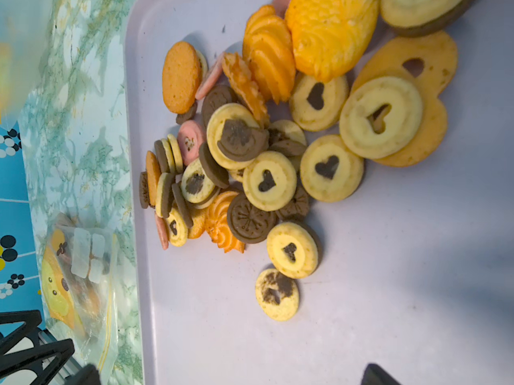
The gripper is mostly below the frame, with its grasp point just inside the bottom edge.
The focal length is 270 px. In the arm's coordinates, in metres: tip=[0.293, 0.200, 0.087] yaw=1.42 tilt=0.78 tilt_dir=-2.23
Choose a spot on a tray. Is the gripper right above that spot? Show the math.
Tray: at (464, 232)
Spot straight below the gripper: (315, 309)
Gap right in the picture ≈ 0.061 m
Gap up in the picture ≈ 0.047 m
Picture right, in the arm's axes = (cos(yaw), sin(yaw)) = (cos(1.42), sin(1.42)) = (0.150, 0.989)
Picture up, in the arm's axes = (-sin(yaw), cos(yaw)) = (-0.989, 0.150)
Move = gap right × picture right + gap up × picture up = 0.061 × (0.150, 0.989) + 0.047 × (-0.989, 0.150) = (-0.037, 0.067) m
Target = tip + move = (0.293, 0.200) + (-0.037, 0.067) = (0.256, 0.267) m
Length of the move = √((-0.037)² + 0.067²) = 0.077 m
Lined up (within 0.02 m)? 0.077 ≥ 0.02, so no
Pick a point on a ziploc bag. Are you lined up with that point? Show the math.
Ziploc bag: at (78, 272)
Spot straight below the gripper: (315, 309)
Gap right in the picture ≈ -0.295 m
Gap up in the picture ≈ -0.033 m (measured parallel to the ground, though from here the point appears above the landing spot)
Picture right, in the arm's axes = (cos(yaw), sin(yaw)) = (cos(1.42), sin(1.42)) = (0.150, 0.989)
Picture up, in the arm's axes = (-sin(yaw), cos(yaw)) = (-0.989, 0.150)
Move = gap right × picture right + gap up × picture up = -0.295 × (0.150, 0.989) + (-0.033) × (-0.989, 0.150) = (-0.012, -0.297) m
Target = tip + move = (0.293, 0.200) + (-0.012, -0.297) = (0.281, -0.097) m
Length of the move = √((-0.012)² + (-0.297)²) = 0.297 m
Lined up (within 0.02 m)? 0.297 ≥ 0.02, so no
